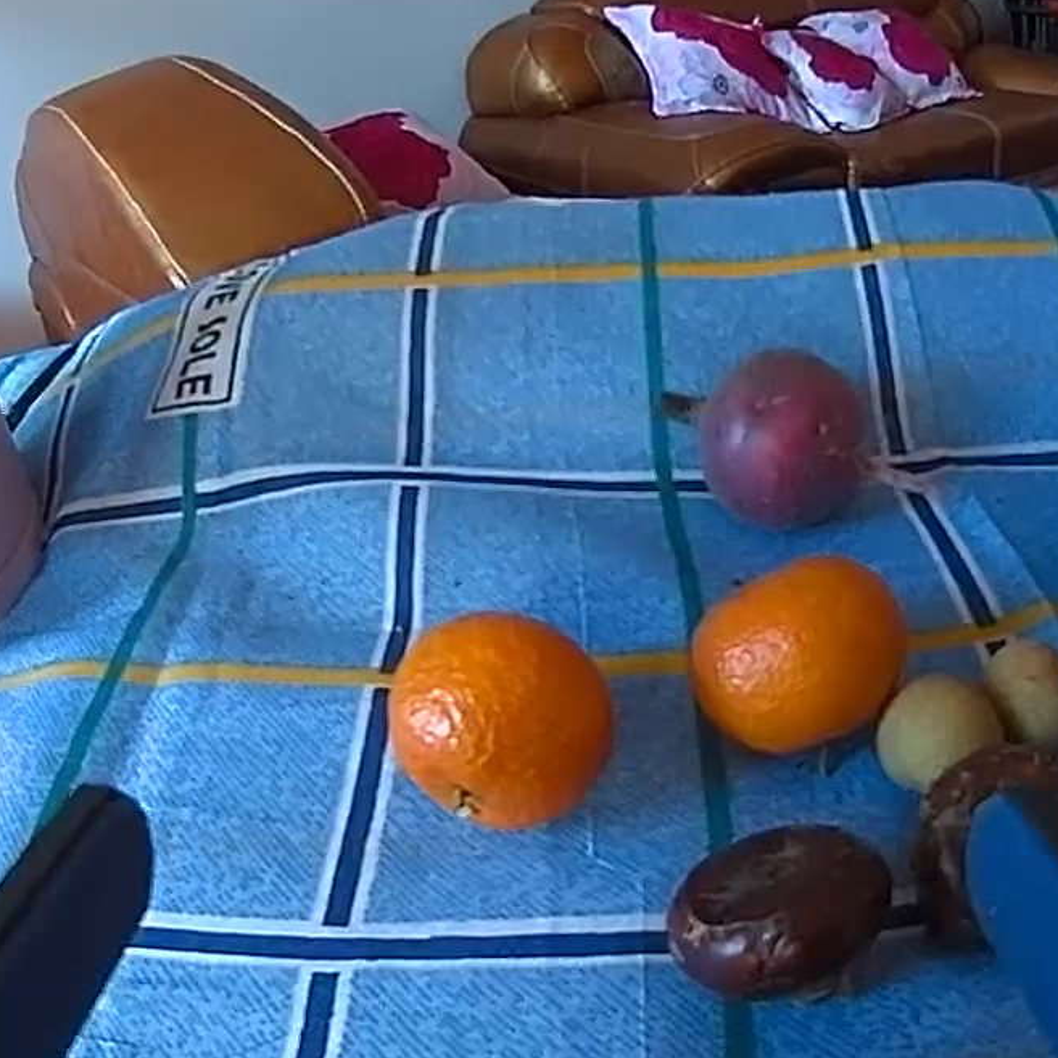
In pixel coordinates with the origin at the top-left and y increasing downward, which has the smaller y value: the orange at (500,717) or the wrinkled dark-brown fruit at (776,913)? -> the orange
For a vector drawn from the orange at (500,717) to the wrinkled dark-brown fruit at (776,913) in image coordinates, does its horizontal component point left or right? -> right
